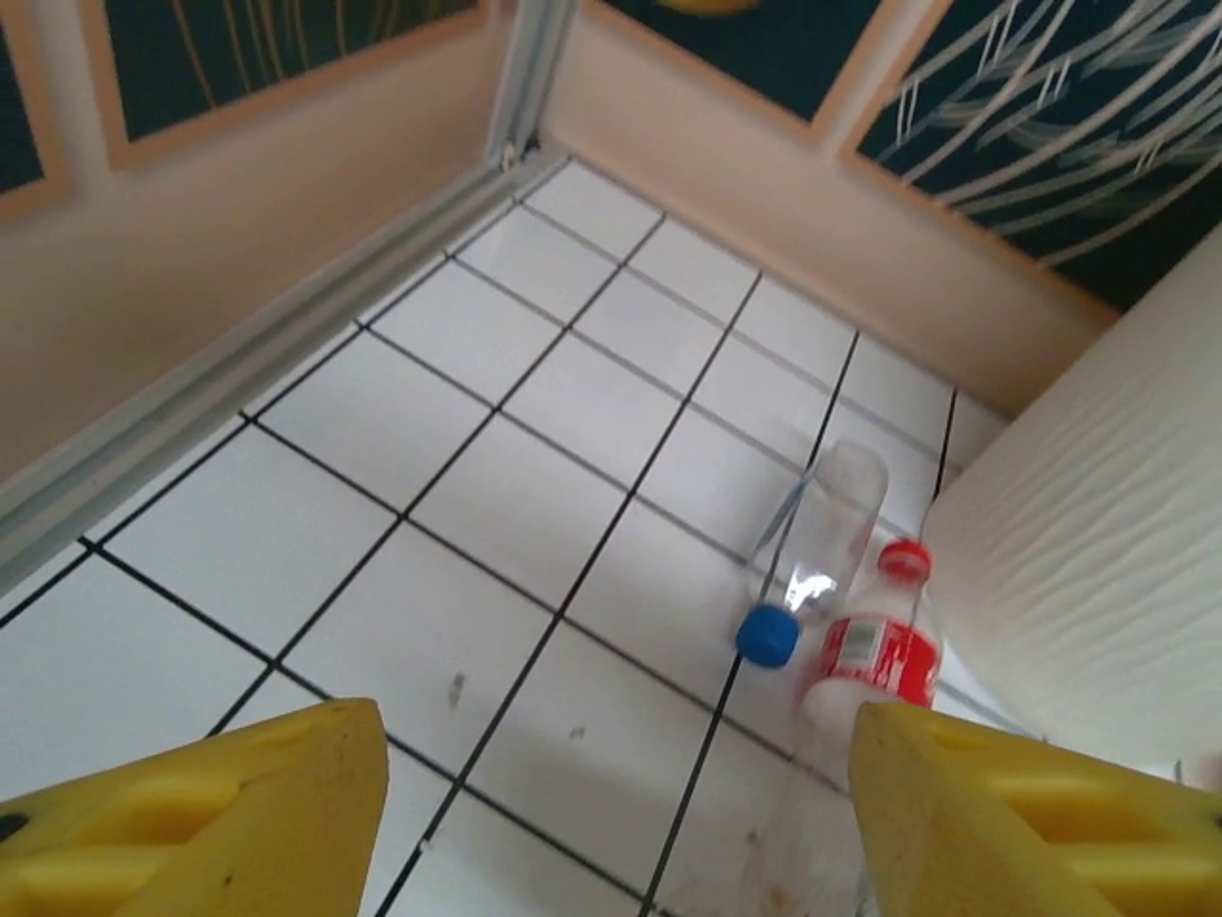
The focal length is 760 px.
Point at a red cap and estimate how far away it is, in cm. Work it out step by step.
Position in the image: (905, 562)
Endpoints: (879, 561), (930, 561)
Apparent size = 930 - 879 = 51 px
Real size ≈ 3.0 cm
Distance = focal length × real size / apparent size = 760 × 3.0 / 51 = 44.7 cm
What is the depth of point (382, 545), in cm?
39.3
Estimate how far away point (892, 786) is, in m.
0.082
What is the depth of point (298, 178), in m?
0.461
